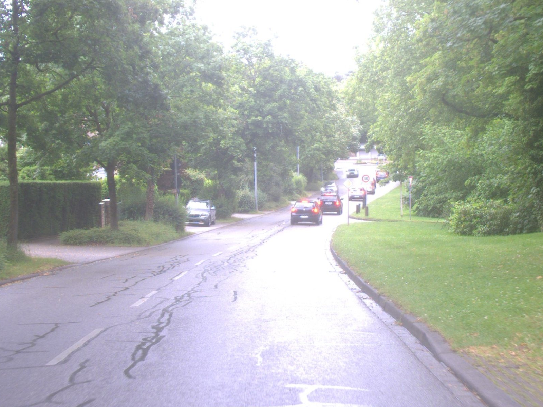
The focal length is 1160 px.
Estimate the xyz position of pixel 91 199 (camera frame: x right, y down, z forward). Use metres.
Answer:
(-8.55, -0.20, 55.19)

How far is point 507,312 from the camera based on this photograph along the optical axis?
12.8 meters

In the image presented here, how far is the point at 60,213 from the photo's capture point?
166 feet

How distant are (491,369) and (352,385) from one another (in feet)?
4.62

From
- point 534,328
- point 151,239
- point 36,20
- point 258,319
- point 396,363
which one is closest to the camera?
point 396,363

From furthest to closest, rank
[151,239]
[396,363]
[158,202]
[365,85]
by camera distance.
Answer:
[365,85] → [158,202] → [151,239] → [396,363]

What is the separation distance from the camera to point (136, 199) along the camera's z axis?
5530 centimetres

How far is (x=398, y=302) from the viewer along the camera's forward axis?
16020mm

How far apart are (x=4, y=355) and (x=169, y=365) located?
1.96 m

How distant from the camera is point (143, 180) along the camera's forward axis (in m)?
58.1

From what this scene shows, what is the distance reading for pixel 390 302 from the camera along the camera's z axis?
1691 cm

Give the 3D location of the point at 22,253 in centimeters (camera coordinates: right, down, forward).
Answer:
(-656, 132, 3065)

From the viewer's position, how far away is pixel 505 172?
154ft

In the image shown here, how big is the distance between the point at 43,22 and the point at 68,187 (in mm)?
17038

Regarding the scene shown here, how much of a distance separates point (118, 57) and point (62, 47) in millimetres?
2473

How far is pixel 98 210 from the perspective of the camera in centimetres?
5675

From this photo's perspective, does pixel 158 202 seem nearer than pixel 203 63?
No

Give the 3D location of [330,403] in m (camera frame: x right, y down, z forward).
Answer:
(0.44, 1.47, 8.63)

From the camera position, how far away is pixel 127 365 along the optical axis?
34.3ft

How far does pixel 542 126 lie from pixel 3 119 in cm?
1697

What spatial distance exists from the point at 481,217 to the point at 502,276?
2789 cm

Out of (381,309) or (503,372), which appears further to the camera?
(381,309)

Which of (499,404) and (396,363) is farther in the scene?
(396,363)
